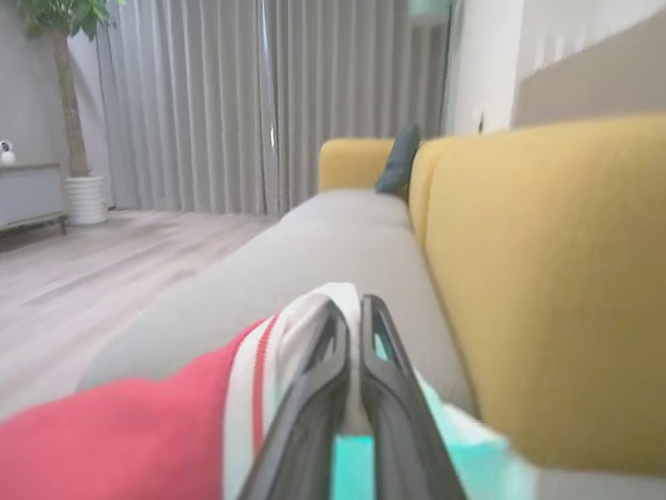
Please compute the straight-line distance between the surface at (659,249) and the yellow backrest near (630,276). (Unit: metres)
It's about 0.035 m.
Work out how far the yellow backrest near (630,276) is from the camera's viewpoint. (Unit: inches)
14.6 in, roughly.
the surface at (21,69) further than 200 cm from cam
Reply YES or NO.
YES
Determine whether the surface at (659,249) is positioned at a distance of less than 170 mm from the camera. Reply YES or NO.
NO
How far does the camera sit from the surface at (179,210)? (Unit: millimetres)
About 3869 mm from the camera.
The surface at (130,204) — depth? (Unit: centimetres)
About 391.7 cm from the camera.
